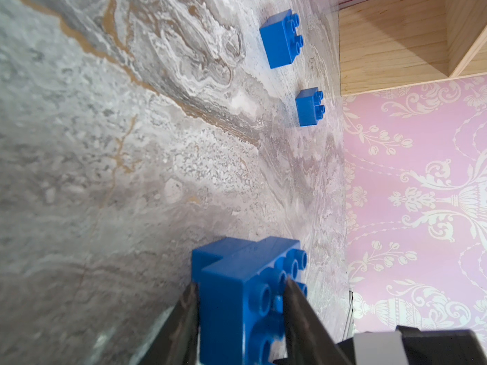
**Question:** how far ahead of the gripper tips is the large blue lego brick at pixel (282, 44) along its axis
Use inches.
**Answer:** 5.6 inches

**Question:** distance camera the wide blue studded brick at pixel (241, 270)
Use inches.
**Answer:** 3.4 inches

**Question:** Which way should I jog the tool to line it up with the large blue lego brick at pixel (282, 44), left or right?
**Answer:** Right

